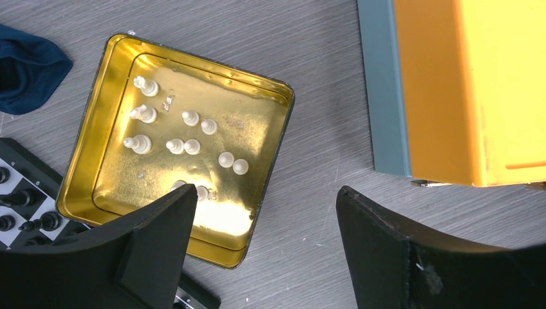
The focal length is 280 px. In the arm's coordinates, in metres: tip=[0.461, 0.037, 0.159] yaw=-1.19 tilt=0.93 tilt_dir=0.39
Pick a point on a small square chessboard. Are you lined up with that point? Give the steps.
Small square chessboard: pixel (29, 176)
Where the gripper would land if it went straight down: (266, 185)
Offset right in the picture ≈ -0.236 m
Offset up in the picture ≈ 0.008 m
Picture right, in the arm's axes = (cos(yaw), sin(yaw)) = (cos(-1.19), sin(-1.19)) = (0.372, -0.928)
Picture up, in the arm's axes = (-sin(yaw), cos(yaw)) = (0.928, 0.372)
Move = offset right × picture right + offset up × picture up = -0.236 × (0.372, -0.928) + 0.008 × (0.928, 0.372) = (-0.080, 0.222) m
Goal = tip + move = (0.461, 0.037) + (-0.080, 0.222) = (0.381, 0.259) m
Distance to move = √((-0.080)² + 0.222²) = 0.236 m
Lined up (within 0.02 m)? 0.236 ≥ 0.02, so no
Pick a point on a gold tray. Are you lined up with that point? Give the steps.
Gold tray: pixel (116, 179)
Where the gripper would land if it went straight down: (266, 185)
Offset right in the picture ≈ -0.156 m
Offset up in the picture ≈ 0.004 m
Picture right, in the arm's axes = (cos(yaw), sin(yaw)) = (cos(-1.19), sin(-1.19)) = (0.372, -0.928)
Picture up, in the arm's axes = (-sin(yaw), cos(yaw)) = (0.928, 0.372)
Move = offset right × picture right + offset up × picture up = -0.156 × (0.372, -0.928) + 0.004 × (0.928, 0.372) = (-0.054, 0.146) m
Goal = tip + move = (0.461, 0.037) + (-0.054, 0.146) = (0.407, 0.183) m
Distance to move = √((-0.054)² + 0.146²) = 0.156 m
Lined up (within 0.02 m)? 0.156 ≥ 0.02, so no
